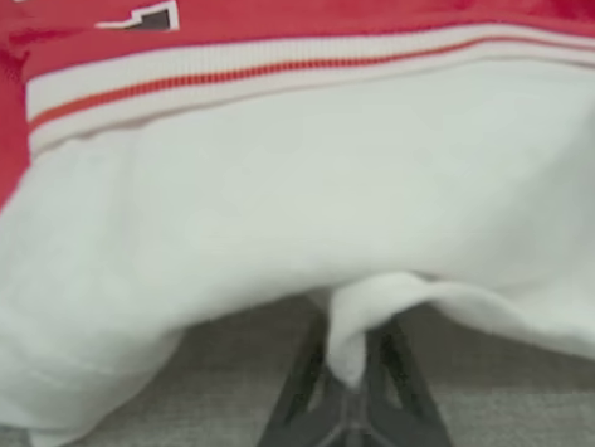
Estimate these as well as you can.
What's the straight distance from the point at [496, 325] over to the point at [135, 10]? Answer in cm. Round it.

12 centimetres.

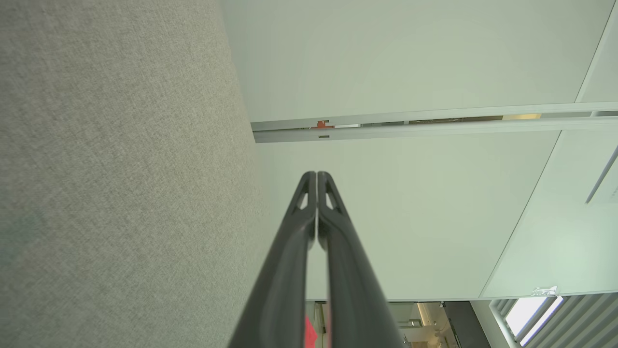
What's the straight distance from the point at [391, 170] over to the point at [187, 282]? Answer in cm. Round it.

70 centimetres.

